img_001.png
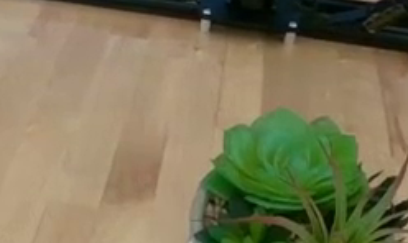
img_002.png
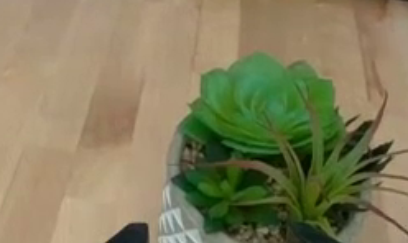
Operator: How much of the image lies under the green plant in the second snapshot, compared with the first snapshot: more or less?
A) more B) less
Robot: A
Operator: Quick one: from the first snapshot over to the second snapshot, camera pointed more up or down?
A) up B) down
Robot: B
